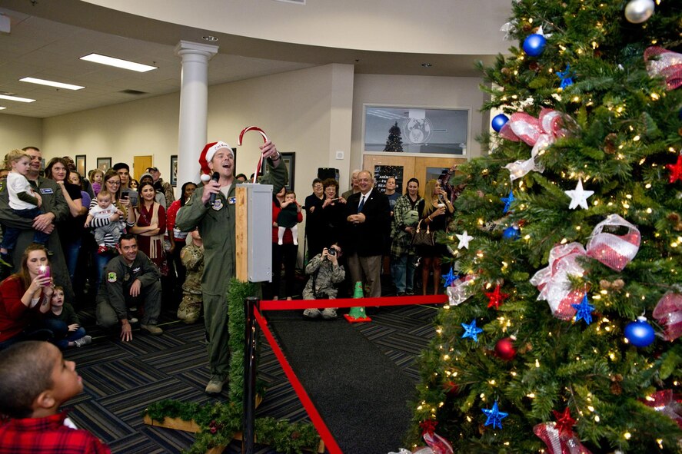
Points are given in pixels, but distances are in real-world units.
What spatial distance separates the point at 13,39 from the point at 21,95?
5.38 m

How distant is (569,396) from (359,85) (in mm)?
7631

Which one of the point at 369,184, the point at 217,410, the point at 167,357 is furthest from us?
the point at 369,184

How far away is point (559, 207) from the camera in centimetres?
143

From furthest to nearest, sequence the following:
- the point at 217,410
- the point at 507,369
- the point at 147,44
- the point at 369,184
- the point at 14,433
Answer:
the point at 147,44
the point at 369,184
the point at 217,410
the point at 507,369
the point at 14,433

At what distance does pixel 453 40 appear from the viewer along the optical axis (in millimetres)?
6957

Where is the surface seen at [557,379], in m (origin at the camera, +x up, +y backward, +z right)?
(-0.44, -1.39, 0.63)

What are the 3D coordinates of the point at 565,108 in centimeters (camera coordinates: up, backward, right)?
(37, -149, 70)

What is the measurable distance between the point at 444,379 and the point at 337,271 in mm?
3602

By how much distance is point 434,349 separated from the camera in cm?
185

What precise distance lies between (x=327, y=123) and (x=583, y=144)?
688cm

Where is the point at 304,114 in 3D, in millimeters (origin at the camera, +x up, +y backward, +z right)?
(1977, -8391, -632)

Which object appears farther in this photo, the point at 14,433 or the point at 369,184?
the point at 369,184

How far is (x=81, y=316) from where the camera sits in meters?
5.04

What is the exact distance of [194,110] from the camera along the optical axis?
275 inches

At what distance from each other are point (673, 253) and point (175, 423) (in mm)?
2651

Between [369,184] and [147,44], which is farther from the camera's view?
[147,44]

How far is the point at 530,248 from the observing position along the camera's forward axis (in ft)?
4.72

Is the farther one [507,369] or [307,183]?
[307,183]

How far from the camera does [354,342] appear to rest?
455 centimetres

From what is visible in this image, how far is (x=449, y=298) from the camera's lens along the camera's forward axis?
1769mm

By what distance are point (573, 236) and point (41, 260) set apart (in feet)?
11.8

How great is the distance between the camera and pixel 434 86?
8359 millimetres
